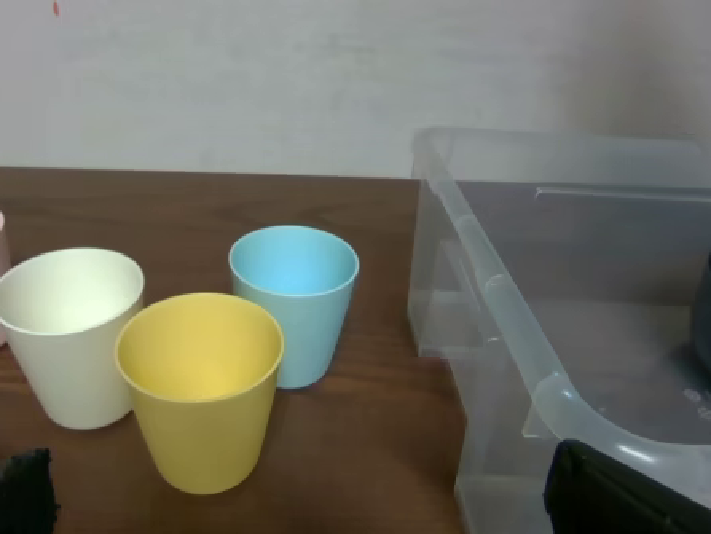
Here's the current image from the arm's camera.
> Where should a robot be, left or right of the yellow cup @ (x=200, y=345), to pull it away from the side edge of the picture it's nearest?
right
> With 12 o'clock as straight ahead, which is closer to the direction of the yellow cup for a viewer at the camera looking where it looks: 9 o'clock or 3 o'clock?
9 o'clock
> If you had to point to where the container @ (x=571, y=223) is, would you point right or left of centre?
right
